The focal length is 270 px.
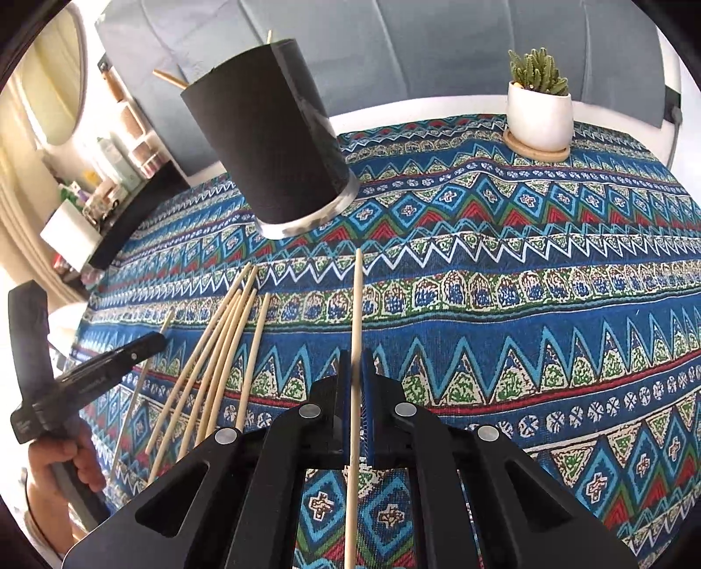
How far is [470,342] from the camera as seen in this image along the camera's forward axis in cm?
13.1

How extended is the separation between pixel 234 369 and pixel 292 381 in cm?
5.0

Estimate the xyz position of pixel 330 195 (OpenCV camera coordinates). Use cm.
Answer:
(-1.8, -8.5, 22.8)

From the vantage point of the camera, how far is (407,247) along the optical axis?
18.2 cm

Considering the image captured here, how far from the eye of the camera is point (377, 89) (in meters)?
0.362

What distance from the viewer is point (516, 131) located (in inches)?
8.12

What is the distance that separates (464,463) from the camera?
0.208 feet

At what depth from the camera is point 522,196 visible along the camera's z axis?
181 mm

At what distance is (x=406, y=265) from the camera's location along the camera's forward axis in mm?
175

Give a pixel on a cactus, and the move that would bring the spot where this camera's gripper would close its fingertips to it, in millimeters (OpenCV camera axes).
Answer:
(540, 110), offset (177, -207, 31)

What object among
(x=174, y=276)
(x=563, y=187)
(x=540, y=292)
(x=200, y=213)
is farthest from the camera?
(x=200, y=213)

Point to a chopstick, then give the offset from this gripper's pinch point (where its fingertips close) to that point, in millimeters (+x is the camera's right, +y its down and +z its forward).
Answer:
[358, 298], offset (4, -33, 22)

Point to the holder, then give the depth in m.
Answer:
[272,140], 0.173 m

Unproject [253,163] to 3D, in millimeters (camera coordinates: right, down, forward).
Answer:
(-76, -101, 186)

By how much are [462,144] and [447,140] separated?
0.031m

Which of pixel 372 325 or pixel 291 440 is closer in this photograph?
pixel 291 440

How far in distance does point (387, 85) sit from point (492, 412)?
1.547 feet

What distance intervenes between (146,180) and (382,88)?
1.947 ft

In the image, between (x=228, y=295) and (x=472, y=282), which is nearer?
(x=472, y=282)

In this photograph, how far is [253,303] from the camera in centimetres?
20.0
